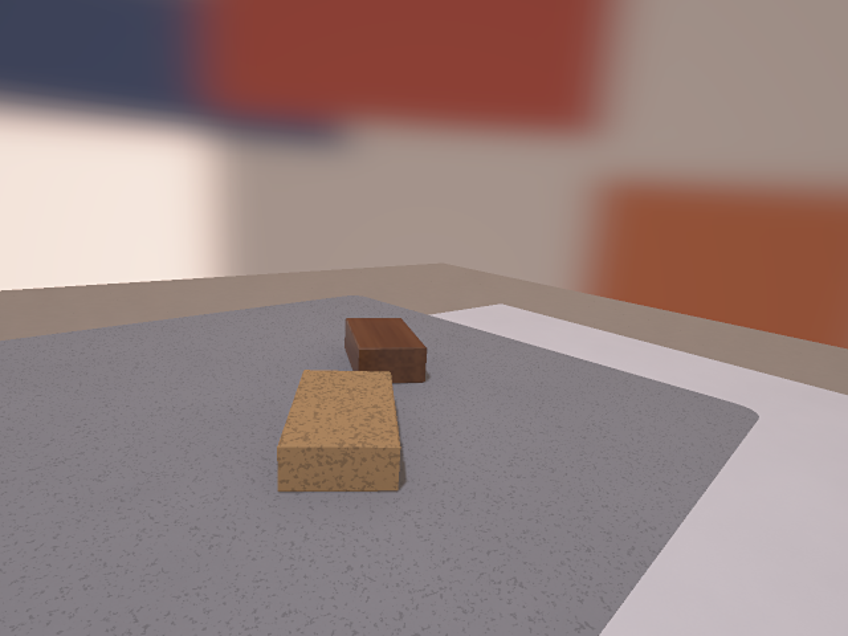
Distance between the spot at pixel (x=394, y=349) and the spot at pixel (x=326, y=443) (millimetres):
107
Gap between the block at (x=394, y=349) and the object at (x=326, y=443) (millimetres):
27
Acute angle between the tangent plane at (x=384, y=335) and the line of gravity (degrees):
90
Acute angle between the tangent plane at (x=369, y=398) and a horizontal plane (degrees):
0
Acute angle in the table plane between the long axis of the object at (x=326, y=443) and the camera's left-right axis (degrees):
84
